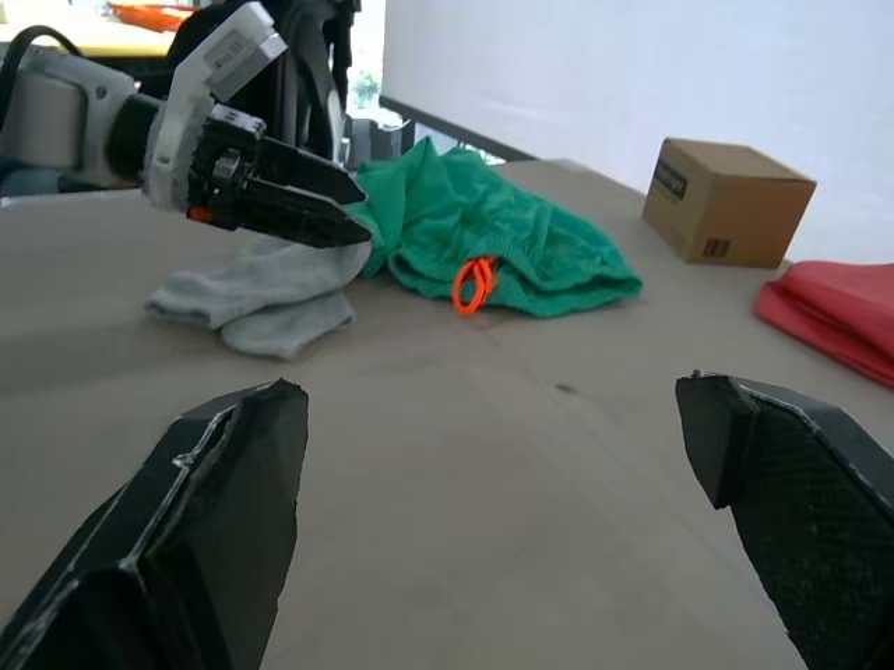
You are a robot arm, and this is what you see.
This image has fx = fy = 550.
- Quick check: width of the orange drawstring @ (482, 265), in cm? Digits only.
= 3.3
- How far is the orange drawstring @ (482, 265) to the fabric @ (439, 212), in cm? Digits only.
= 8.6
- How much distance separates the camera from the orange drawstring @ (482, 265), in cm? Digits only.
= 42.4
